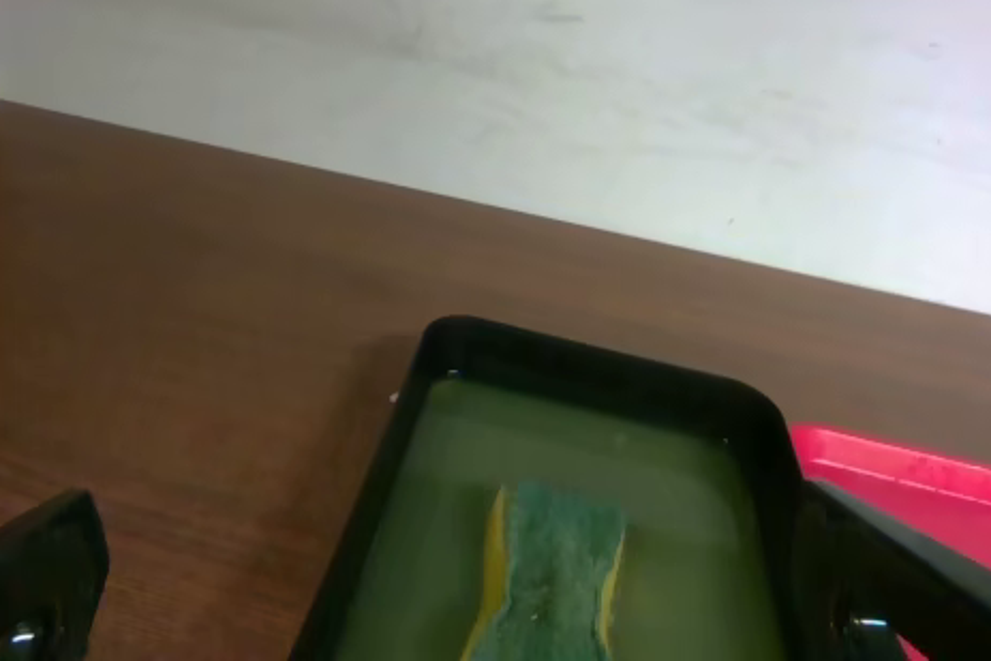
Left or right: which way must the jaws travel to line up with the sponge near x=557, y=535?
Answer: My answer: right.
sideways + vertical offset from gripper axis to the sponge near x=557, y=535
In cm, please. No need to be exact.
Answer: It's 4 centimeters to the right and 14 centimeters down in the gripper's frame.
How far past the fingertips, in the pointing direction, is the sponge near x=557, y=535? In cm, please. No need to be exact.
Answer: Approx. 13 centimeters.
